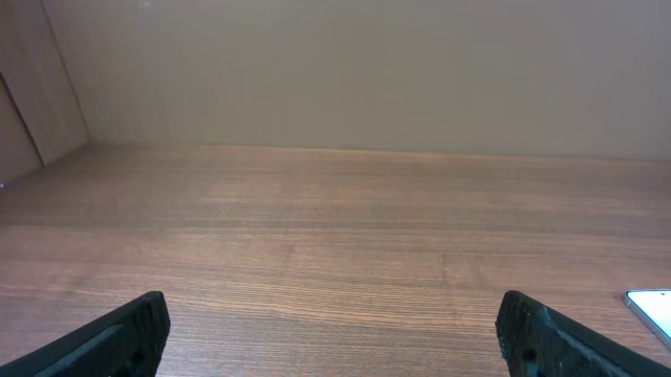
- hand lateral shift for the phone: right: 283 mm
- remaining TCP advance to the phone: 159 mm
